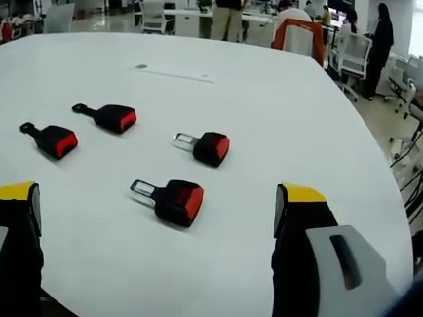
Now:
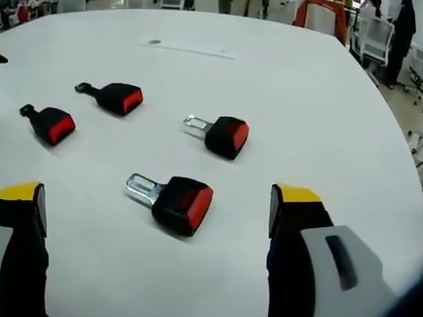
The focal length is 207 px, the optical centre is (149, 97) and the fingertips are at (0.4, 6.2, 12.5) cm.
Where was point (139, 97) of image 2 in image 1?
[133, 117]
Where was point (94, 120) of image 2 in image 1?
[93, 137]
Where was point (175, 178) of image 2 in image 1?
[172, 182]
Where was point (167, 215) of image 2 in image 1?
[167, 210]
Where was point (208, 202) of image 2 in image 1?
[200, 199]
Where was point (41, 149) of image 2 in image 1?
[46, 163]
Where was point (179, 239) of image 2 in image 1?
[178, 230]
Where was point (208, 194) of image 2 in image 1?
[199, 193]
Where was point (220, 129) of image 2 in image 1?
[205, 142]
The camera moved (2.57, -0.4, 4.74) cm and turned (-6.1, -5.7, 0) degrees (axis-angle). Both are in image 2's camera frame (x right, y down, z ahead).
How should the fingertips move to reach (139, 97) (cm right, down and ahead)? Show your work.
Same point in image 1: (133, 117)
Lens distortion: small
Corrected for the turn = (133, 117) rotated by (6.1, 5.7, 0) degrees = (154, 95)
Disparity in x = 154 - 139 = 15 px
Pixels from centre = 154 - 149 = 5 px
Depth = (focal length * move right - pixels from centre * move ahead) / disparity = (207 * 2.57 - 5 * 4.74) / 15 = (531.99 - 23.7) / 15 = 508.29 / 15 = 33.9 cm
Right of the camera ≈ -1.5 cm
Down from the camera ≈ -0.1 cm
From the fingertips = (right, down, depth) - fingertips = (-1.5, -0.1, 33.9) - (0.4, 6.2, 12.5) = (-1.9, -6.3, 21.4) cm
Between the fingers? no
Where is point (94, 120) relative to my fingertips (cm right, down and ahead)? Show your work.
Same point in image 1: (93, 137)
Lens distortion: small
Corrected for the turn = (93, 137) rotated by (6.1, 5.7, 0) degrees = (115, 114)
Disparity in x = 115 - 94 = 21 px
Pixels from centre = 115 - 149 = -34 px
Depth = (focal length * move right - pixels from centre * move ahead) / disparity = (207 * 2.57 - (-34) * 4.74) / 21 = (531.99 - (-161.16)) / 21 = 693.15 / 21 = 33.0 cm
Right of the camera ≈ -9.0 cm
Down from the camera ≈ 3.7 cm
From the fingertips = (right, down, depth) - fingertips = (-9.0, 3.7, 33.0) - (0.4, 6.2, 12.5) = (-9.4, -2.5, 20.5) cm
Between the fingers? no
